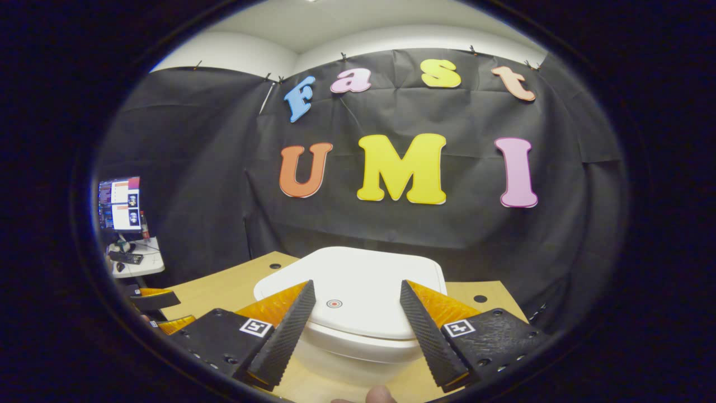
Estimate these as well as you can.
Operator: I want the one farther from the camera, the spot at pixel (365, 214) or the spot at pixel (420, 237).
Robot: The spot at pixel (365, 214)
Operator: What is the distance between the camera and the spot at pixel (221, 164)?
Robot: 80.3 cm
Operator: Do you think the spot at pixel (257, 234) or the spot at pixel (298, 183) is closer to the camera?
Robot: The spot at pixel (298, 183)
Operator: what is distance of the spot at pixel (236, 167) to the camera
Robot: 88.2 cm
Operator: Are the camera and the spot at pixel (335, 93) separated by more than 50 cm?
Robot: Yes
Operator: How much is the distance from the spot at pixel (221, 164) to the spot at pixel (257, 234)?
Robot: 54.7 cm
